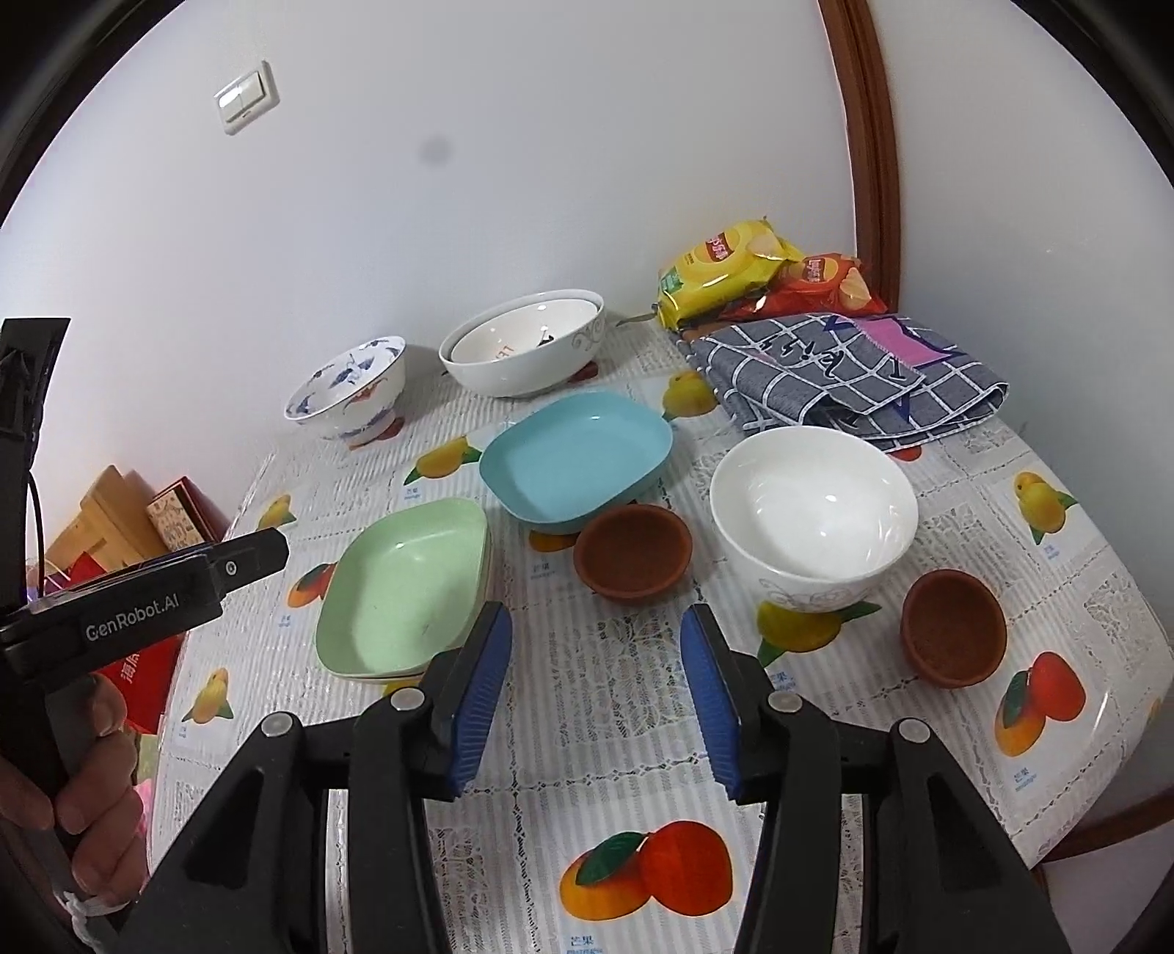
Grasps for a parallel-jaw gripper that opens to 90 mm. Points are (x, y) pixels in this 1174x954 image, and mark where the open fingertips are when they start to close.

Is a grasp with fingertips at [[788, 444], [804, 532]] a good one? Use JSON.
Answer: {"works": false, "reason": "blocked"}

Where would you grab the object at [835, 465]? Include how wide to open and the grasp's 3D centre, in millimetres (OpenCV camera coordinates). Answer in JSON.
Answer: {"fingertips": [[699, 561], [796, 543]], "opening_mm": 58, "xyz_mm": [86, 30, 244]}

